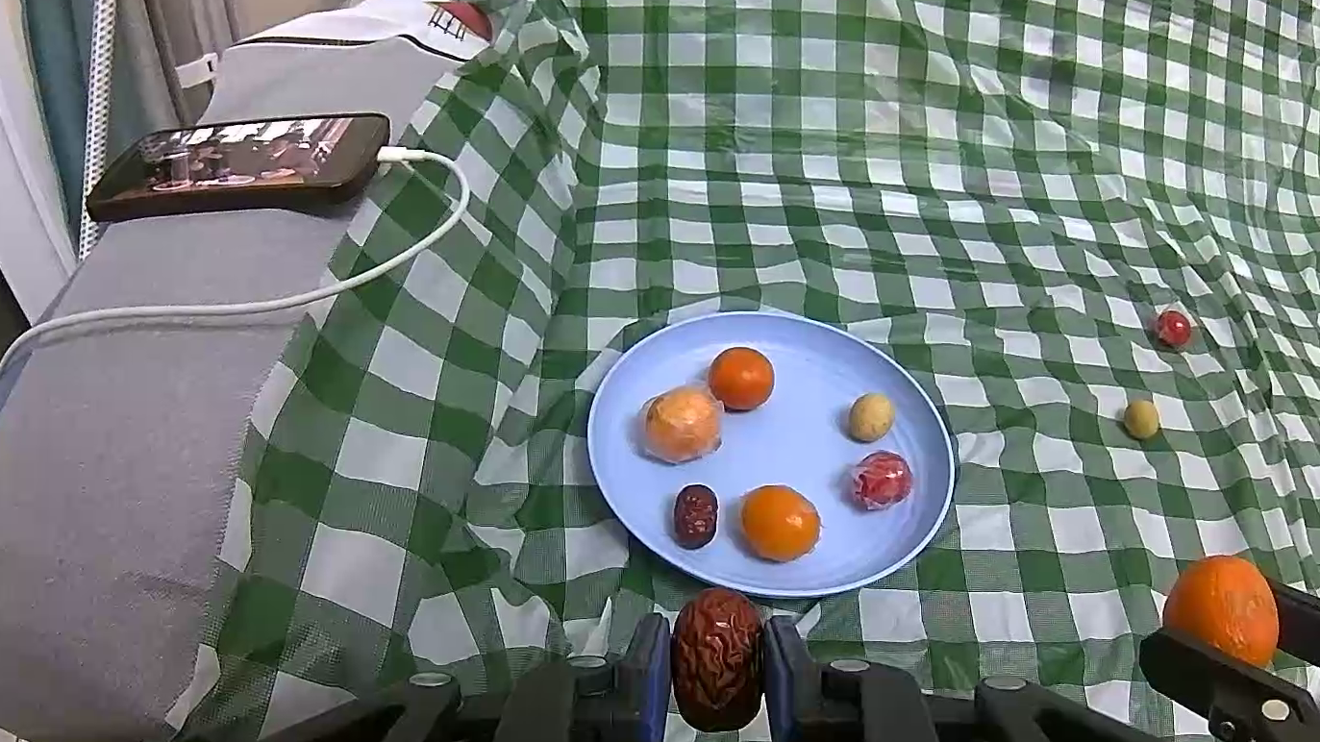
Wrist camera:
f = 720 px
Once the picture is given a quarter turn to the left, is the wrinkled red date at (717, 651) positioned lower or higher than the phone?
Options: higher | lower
higher
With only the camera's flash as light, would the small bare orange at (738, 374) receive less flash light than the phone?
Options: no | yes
yes
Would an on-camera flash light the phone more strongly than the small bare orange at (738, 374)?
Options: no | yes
yes
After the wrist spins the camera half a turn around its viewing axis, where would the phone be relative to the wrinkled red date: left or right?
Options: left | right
right
